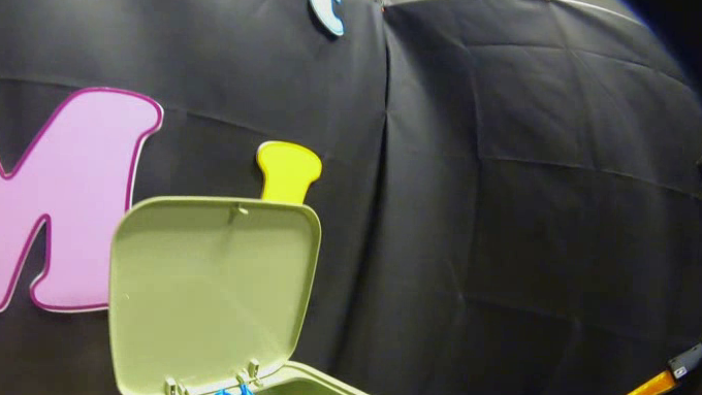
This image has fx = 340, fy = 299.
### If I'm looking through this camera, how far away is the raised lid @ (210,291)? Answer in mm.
I'd say 222 millimetres.

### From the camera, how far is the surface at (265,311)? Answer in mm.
269 millimetres.

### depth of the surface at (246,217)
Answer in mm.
The depth is 243 millimetres.

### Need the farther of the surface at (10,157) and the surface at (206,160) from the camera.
The surface at (206,160) is further away.

